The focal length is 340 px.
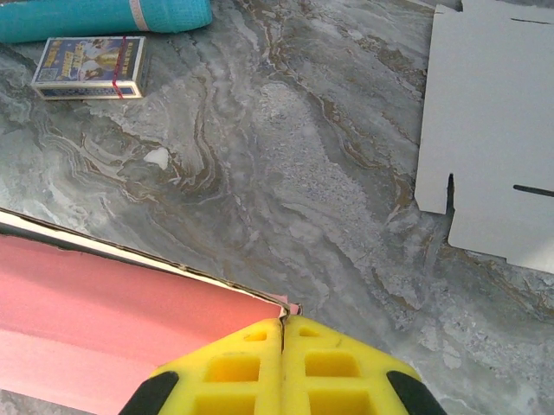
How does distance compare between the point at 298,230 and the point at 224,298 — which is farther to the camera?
the point at 298,230

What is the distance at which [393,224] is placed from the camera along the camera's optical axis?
0.835 feet

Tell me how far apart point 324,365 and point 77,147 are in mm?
284

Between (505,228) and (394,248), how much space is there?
0.082m

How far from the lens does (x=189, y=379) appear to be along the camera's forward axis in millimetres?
62

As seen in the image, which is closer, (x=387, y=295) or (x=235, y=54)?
(x=387, y=295)

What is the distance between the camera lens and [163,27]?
1.050ft

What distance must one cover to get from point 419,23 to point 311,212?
0.255 metres

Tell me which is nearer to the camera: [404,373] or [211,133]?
[404,373]

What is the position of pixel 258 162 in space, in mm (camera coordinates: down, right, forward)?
(-37, -16, 275)

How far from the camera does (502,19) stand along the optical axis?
34.1cm

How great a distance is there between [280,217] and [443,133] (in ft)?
0.518

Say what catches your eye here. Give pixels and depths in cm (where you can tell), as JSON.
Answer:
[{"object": "flat white box blank", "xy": [493, 130], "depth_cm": 28.3}, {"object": "small card pack", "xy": [86, 67], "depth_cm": 29.2}, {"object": "teal roll", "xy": [104, 15], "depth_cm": 30.8}, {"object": "pink box", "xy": [112, 294]}]

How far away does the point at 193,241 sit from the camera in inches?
9.65

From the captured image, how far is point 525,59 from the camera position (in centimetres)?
32.1

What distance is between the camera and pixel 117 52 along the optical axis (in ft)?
0.985

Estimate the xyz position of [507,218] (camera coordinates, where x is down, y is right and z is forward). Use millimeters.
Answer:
(8, 168, 245)

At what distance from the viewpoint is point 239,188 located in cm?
26.4
